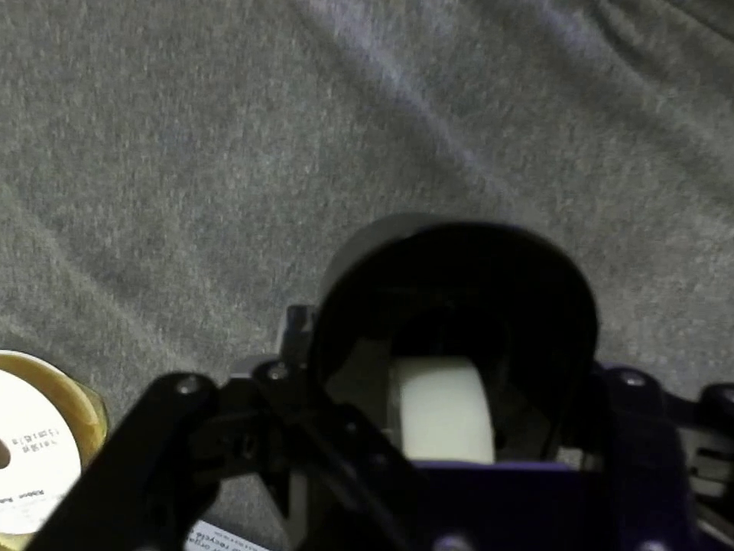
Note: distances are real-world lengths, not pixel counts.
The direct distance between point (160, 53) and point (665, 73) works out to 22 centimeters.
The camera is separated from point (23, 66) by 26 centimeters.
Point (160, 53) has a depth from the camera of 25 centimeters.
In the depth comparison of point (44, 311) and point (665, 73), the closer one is point (665, 73).
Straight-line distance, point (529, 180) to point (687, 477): 18 centimeters.
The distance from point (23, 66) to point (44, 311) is 12 centimeters.
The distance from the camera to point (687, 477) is 9 centimeters.
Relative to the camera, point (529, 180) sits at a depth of 26 centimeters.
